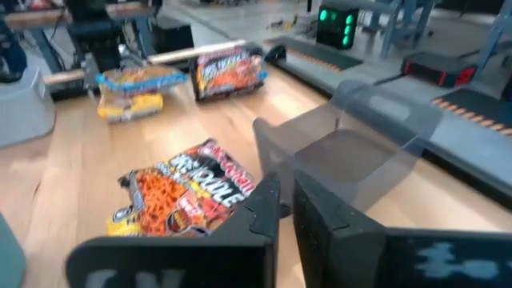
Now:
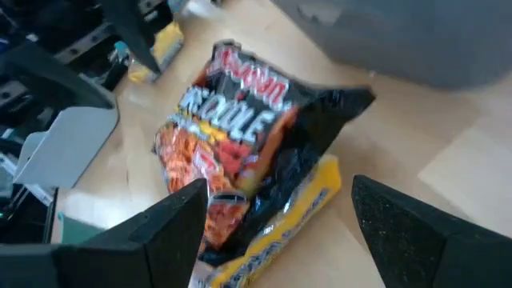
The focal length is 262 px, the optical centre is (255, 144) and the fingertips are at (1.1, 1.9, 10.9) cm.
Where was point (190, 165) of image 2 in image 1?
[174, 203]
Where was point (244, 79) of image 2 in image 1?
[228, 171]
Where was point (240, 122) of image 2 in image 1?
[222, 193]
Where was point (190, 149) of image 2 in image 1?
[177, 193]
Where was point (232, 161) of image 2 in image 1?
[211, 211]
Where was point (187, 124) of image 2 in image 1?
[175, 176]
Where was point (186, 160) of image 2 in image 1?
[170, 198]
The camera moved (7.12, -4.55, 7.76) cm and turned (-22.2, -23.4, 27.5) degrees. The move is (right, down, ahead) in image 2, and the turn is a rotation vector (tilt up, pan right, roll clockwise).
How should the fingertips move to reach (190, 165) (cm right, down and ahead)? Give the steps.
Match in image 1: (174, 203)
Lens distortion: small
With the camera's turn undone = (174, 203) rotated by (22.2, 23.4, -27.5) degrees = (292, 106)
Shift in x = 292 − 190 = 102 px
Pixels from centre = 292 − 255 = 37 px
Depth = (focal length × move right − pixels from centre × move ahead) / shift = (262 × 7.12 − 37 × 7.76) / 102 = (1865.44 − 287.12) / 102 = 1578.32 / 102 = 15.5 cm
Right of the camera = (x − centre x) × depth / focal length = (190 − 255) × 15.5 / 262 = -3.8 cm
Down from the camera = (y − centre y) × depth / focal length = (165 − 144) × 15.5 / 262 = 1.2 cm
From the fingertips = (right, down, depth) − fingertips = (-3.8, 1.2, 15.5) − (1.1, 1.9, 10.9) = (-4.9, -0.7, 4.6) cm
Is that point where the fingertips would close? no
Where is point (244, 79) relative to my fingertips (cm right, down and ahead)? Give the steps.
Match in image 1: (228, 171)
Lens distortion: small
With the camera's turn undone = (228, 171) rotated by (22.2, 23.4, -27.5) degrees = (327, 52)
Shift in x = 327 − 244 = 83 px
Pixels from centre = 327 − 255 = 72 px
Depth = (focal length × move right − pixels from centre × move ahead) / shift = (262 × 7.12 − 72 × 7.76) / 83 = (1865.44 − 558.72) / 83 = 1306.72 / 83 = 15.7 cm
Right of the camera = (x − centre x) × depth / focal length = (244 − 255) × 15.7 / 262 = -0.7 cm
Down from the camera = (y − centre y) × depth / focal length = (79 − 144) × 15.7 / 262 = -3.9 cm
From the fingertips = (right, down, depth) − fingertips = (-0.7, -3.9, 15.7) − (1.1, 1.9, 10.9) = (-1.8, -5.8, 4.8) cm
Is that point where the fingertips would close? no
